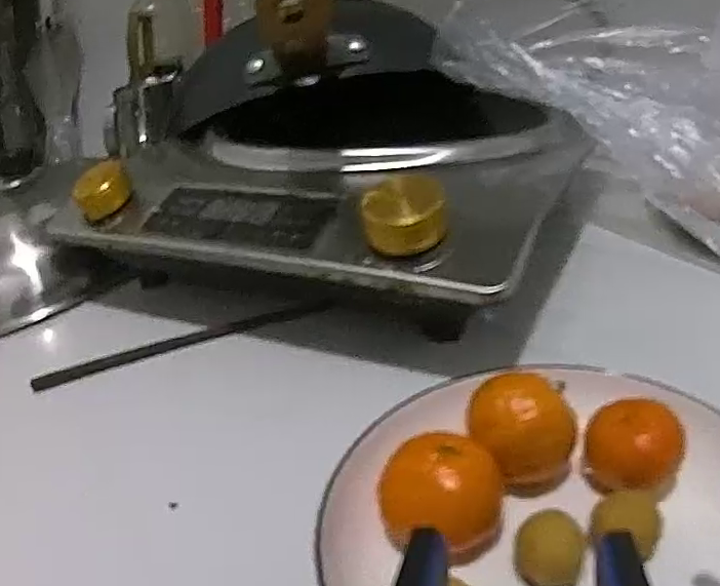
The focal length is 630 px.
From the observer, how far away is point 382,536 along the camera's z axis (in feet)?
0.681

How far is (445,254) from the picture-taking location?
0.290 meters

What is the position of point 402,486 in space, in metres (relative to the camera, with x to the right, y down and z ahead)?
(0.013, 0.063, 0.198)

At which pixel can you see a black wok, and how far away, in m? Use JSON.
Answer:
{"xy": [356, 116], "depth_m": 0.424}

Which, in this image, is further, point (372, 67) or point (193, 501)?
point (372, 67)

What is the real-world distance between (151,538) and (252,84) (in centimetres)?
34.1

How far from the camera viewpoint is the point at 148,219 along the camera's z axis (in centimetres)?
37.3

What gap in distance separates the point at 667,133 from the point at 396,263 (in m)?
0.274

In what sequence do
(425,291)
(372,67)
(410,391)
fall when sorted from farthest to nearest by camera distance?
(372,67) → (410,391) → (425,291)

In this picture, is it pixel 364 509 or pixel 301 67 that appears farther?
pixel 301 67

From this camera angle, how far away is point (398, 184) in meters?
0.295

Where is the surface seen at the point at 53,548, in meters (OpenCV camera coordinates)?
(-0.141, 0.102, 0.237)

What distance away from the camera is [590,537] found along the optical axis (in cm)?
19.5

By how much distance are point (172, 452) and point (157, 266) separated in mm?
149

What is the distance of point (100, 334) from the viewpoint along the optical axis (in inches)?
15.58

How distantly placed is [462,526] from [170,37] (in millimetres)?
744

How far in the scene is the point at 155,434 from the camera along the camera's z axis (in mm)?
299

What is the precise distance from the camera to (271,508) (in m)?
0.249

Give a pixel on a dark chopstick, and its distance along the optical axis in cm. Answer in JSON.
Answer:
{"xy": [149, 351], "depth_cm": 36.4}
